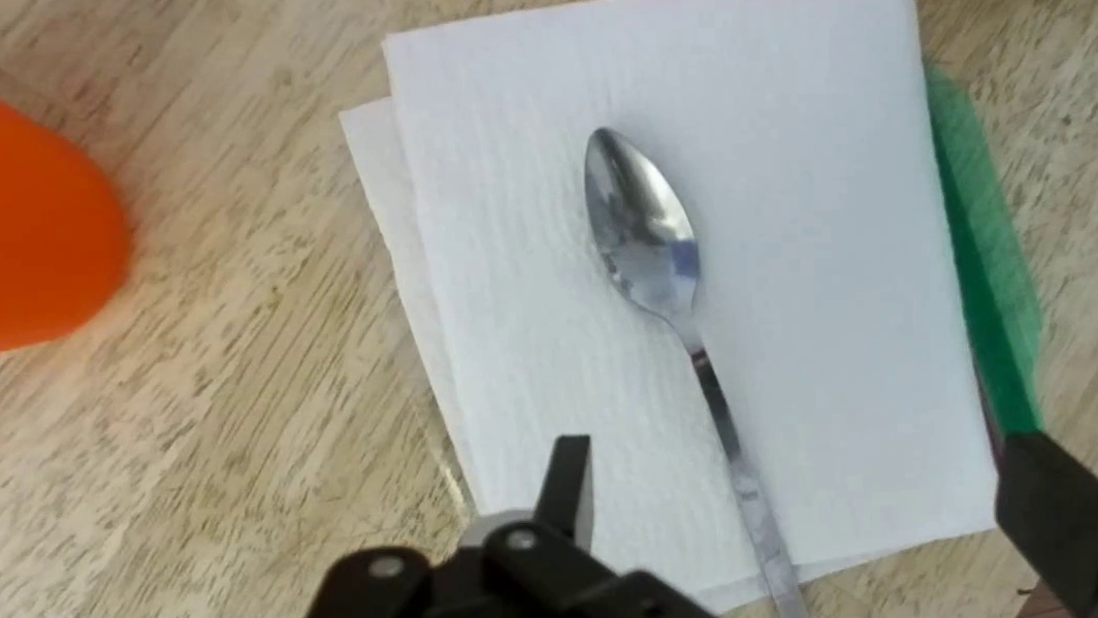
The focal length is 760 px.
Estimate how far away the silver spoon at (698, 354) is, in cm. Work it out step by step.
Physical span ≈ 12.8 cm
Edges: (596, 131), (785, 545)
Apparent span = √((785 − 596)² + (545 − 131)²) = 455 px
Depth = focal length × physical span ÷ apparent span = 760 × 12.8 ÷ 455 = 21.4 cm
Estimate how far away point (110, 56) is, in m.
0.206
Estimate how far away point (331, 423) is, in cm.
21.6
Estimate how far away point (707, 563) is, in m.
0.218
